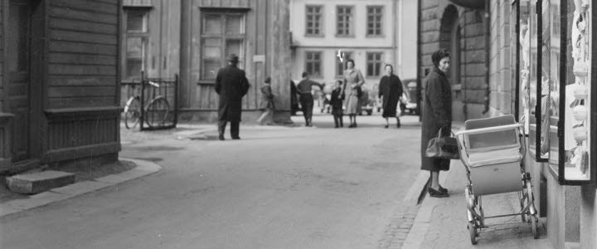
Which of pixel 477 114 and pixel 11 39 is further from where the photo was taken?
pixel 477 114

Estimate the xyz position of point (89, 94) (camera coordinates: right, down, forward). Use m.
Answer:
(-2.89, -0.42, 12.34)

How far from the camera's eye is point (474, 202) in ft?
24.5

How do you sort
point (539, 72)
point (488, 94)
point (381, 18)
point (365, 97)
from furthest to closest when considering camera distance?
point (381, 18) > point (365, 97) > point (488, 94) > point (539, 72)

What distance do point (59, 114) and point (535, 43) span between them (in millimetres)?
6226

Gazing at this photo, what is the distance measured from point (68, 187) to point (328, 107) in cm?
2949

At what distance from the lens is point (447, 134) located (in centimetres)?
1027

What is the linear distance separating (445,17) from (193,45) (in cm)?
716

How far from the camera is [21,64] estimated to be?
35.9 feet

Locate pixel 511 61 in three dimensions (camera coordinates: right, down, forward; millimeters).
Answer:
(2799, -835, 11758)

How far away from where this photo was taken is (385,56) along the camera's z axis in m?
52.4

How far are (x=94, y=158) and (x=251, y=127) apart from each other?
36.3ft

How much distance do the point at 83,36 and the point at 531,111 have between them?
6.38 metres

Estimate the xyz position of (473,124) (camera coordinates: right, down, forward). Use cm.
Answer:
(150, 0, 769)

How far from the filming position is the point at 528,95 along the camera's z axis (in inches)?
340

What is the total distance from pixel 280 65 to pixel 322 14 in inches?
1212

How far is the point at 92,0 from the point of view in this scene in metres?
12.3

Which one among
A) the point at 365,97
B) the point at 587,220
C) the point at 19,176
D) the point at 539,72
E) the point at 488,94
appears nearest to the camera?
the point at 587,220

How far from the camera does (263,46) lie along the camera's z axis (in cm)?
2433

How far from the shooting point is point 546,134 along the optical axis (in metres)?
6.98

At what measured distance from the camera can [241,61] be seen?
24359 mm

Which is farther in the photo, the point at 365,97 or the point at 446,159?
the point at 365,97

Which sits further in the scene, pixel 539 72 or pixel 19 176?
pixel 19 176
